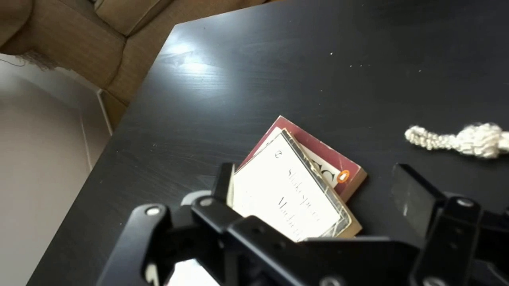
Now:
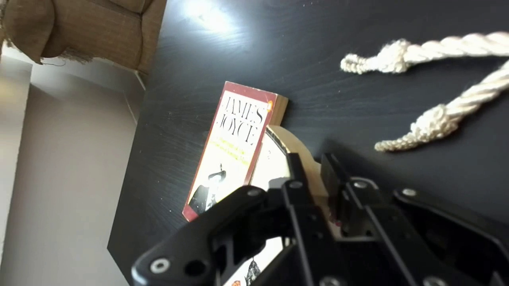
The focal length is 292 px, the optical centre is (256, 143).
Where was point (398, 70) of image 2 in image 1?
[487, 154]
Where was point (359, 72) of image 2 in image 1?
[429, 147]
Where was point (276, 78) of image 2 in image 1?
[309, 133]
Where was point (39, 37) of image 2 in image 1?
[4, 31]
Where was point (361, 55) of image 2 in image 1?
[430, 130]
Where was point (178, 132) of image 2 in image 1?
[161, 169]
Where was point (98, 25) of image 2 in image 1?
[77, 35]
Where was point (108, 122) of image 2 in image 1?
[54, 138]
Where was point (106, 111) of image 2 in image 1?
[55, 126]
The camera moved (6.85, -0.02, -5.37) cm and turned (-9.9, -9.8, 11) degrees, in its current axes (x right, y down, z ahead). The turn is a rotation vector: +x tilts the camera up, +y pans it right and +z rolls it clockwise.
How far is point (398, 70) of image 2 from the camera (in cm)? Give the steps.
In image 1: (487, 154)
Lens distortion: small
With the camera's turn undone = (487, 154) rotated by (9.9, 9.8, -11) degrees = (581, 42)
Parallax in x = 581 - 398 = 183 px
Pixels from centre = 581 - 256 = 325 px
Depth = (focal length * move right - pixels from centre * move ahead) / parallax = (292 * 6.85 - 325 * (-5.37)) / 183 = (2000.2 - (-1745.25)) / 183 = 3745.45 / 183 = 20.5 cm
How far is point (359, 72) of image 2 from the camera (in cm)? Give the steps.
In image 1: (429, 147)
Lens distortion: small
With the camera's turn undone = (429, 147) rotated by (9.9, 9.8, -11) degrees = (502, 50)
Parallax in x = 502 - 359 = 143 px
Pixels from centre = 502 - 256 = 246 px
Depth = (focal length * move right - pixels from centre * move ahead) / parallax = (292 * 6.85 - 246 * (-5.37)) / 143 = (2000.2 - (-1321.02)) / 143 = 3321.22 / 143 = 23.2 cm
